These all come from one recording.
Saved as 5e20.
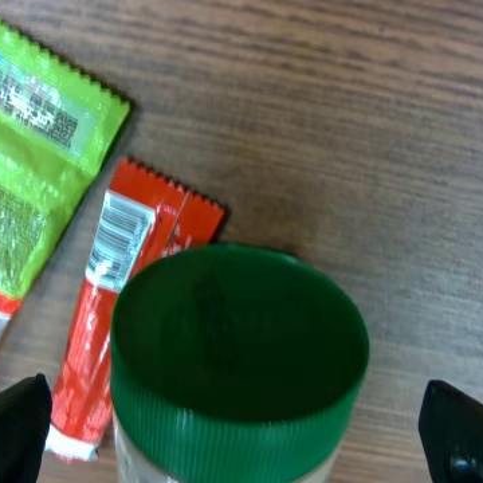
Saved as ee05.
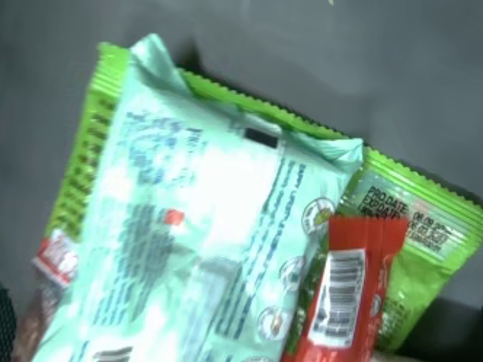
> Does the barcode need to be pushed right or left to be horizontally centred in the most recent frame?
Left.
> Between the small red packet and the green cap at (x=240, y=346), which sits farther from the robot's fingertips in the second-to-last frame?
The small red packet.
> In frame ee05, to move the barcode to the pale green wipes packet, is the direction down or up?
Up.
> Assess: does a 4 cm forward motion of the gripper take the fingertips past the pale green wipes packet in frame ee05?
Nope.
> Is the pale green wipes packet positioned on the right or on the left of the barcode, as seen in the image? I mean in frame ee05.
Left.
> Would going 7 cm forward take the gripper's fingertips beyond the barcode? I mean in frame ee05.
Yep.
